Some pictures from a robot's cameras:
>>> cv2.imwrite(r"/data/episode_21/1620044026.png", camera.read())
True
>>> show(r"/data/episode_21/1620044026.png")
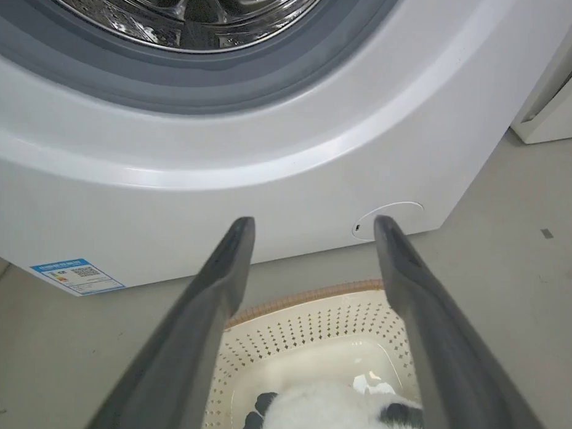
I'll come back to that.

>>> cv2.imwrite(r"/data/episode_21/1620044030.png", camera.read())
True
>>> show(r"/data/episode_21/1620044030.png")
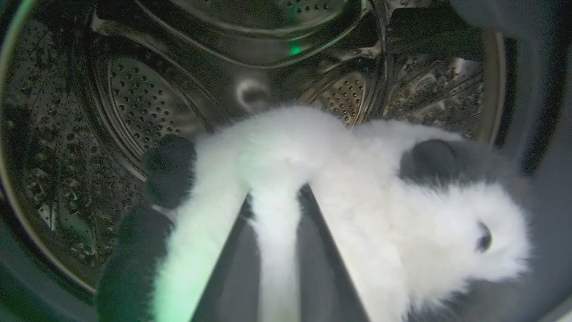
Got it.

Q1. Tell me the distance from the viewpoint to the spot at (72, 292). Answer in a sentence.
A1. The spot at (72, 292) is at a depth of 0.145 metres.

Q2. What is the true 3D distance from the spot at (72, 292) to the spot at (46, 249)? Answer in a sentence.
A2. The direct distance between the spot at (72, 292) and the spot at (46, 249) works out to 0.035 metres.

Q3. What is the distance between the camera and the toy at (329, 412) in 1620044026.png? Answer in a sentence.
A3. The distance between the lens and the toy at (329, 412) in 1620044026.png is 0.305 metres.

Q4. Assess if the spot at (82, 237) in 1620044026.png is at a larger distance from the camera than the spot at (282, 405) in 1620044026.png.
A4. yes

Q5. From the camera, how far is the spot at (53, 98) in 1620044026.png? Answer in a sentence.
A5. In camera coordinates, the spot at (53, 98) in 1620044026.png has a depth of 0.253 metres.

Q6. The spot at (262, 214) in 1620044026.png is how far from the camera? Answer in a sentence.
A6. The spot at (262, 214) in 1620044026.png sits 0.389 metres from the camera.

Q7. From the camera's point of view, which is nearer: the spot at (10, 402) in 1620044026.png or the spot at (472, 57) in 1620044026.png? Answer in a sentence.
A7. The spot at (10, 402) in 1620044026.png and the spot at (472, 57) in 1620044026.png differ in depth, and the closer of them is the spot at (472, 57) in 1620044026.png.

